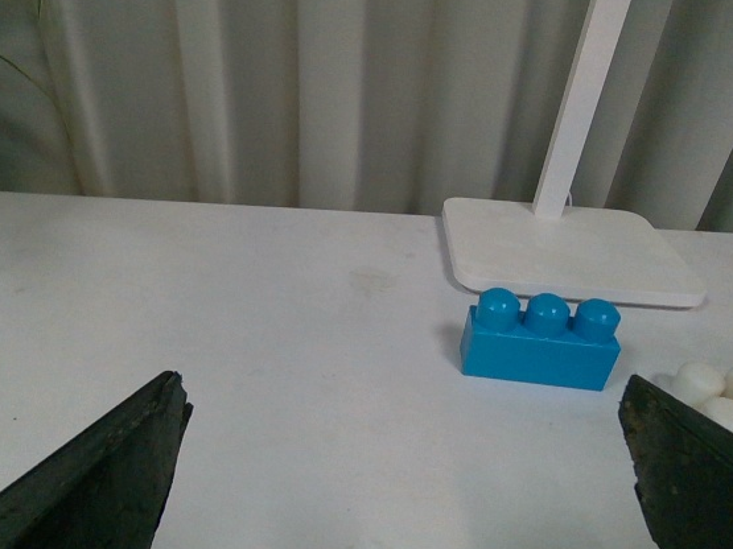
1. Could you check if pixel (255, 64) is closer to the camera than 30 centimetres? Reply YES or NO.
NO
